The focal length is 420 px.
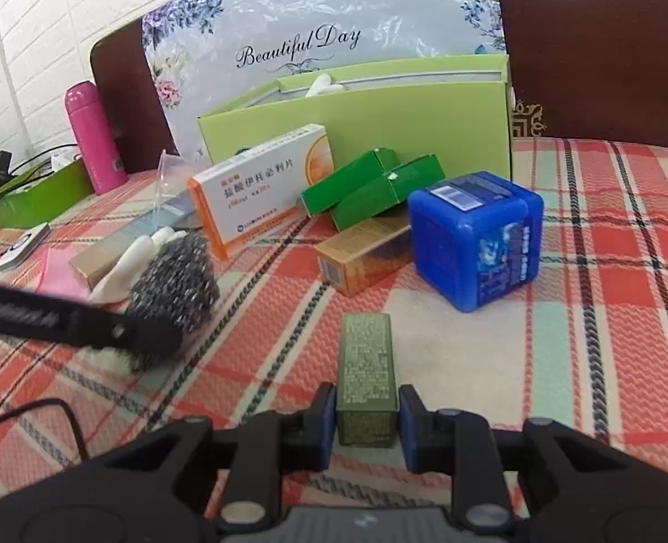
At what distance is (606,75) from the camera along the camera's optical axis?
331 mm

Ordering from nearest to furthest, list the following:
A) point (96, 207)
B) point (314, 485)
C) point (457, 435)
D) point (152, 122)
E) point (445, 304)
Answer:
point (457, 435) < point (314, 485) < point (445, 304) < point (96, 207) < point (152, 122)

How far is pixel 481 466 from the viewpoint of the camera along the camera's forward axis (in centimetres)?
6.9

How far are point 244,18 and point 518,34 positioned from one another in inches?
12.77

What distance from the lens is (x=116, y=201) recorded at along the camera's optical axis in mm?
526

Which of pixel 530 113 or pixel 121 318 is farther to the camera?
pixel 530 113

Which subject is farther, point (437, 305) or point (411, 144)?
point (411, 144)

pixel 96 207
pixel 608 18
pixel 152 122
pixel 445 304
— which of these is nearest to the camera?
pixel 445 304

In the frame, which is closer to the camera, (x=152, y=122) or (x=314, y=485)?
(x=314, y=485)

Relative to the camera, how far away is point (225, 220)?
0.300 meters

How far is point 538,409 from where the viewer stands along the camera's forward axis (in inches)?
5.99

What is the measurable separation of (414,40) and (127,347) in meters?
0.407

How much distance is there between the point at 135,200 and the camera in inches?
19.67

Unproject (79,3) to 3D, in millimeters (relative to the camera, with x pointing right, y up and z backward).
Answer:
(-467, 488, -528)

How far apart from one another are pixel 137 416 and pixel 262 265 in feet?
0.445

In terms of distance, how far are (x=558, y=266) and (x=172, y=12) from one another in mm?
571

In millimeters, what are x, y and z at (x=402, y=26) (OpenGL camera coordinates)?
(69, 268, -393)

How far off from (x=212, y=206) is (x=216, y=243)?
1.17 inches

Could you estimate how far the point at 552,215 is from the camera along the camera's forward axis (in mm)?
268

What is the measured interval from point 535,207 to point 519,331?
0.064m

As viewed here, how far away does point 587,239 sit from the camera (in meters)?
0.238

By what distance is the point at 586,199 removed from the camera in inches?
10.81

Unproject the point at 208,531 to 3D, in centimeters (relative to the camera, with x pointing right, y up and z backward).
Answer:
(-2.0, -3.8, -5.2)
